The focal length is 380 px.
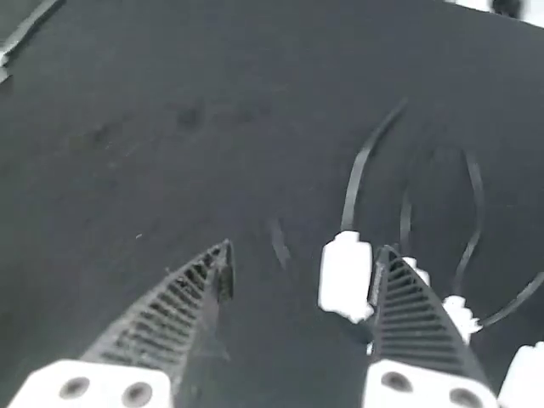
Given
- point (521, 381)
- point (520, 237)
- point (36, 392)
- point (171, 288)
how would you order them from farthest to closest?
1. point (520, 237)
2. point (521, 381)
3. point (171, 288)
4. point (36, 392)

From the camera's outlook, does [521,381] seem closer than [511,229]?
Yes

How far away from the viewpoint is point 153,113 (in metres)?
0.302

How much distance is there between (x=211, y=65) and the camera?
30.7cm

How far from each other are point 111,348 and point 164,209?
0.710 feet

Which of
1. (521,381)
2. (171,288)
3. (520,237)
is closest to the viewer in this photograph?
(171,288)

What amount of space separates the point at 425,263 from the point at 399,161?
0.259ft

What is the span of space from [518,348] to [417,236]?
0.108 meters

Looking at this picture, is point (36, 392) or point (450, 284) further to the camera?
point (450, 284)

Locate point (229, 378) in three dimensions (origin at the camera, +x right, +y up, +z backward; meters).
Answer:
(-0.028, -0.130, -0.279)

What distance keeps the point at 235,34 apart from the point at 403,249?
21.4cm

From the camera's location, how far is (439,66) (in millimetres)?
307

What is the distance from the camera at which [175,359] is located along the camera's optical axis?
8.2 centimetres

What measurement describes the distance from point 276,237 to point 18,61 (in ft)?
0.809

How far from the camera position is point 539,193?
0.296 meters

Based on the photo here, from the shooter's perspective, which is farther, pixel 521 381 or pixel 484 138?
pixel 484 138

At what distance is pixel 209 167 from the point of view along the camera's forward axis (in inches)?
11.69

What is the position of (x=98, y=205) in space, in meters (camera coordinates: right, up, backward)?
(-0.128, -0.005, -0.292)

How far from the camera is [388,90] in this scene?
305 millimetres

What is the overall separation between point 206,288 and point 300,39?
260 millimetres

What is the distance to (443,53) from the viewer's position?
0.309 m

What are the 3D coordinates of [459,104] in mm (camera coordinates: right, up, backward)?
(150, 73, -304)

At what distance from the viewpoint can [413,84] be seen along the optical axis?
30.5 centimetres
